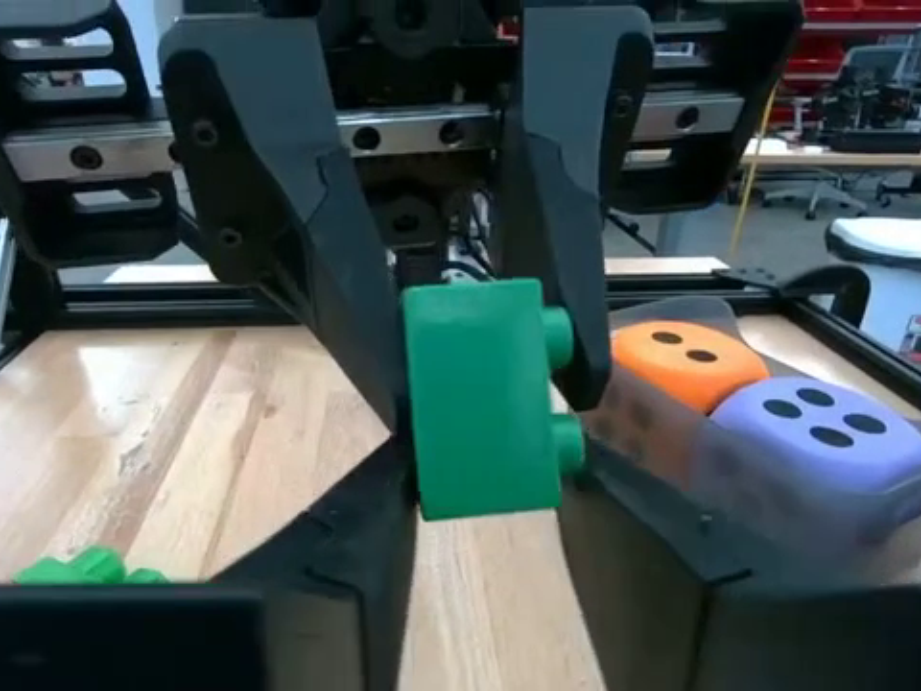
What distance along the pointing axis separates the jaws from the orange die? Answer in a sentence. Depth-wise, along the approach, the orange die lies in front of the fingers by 232 millimetres.
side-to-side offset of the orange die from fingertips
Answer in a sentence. Centering the tool tip on the orange die calls for a sideways translation of 134 millimetres to the right.
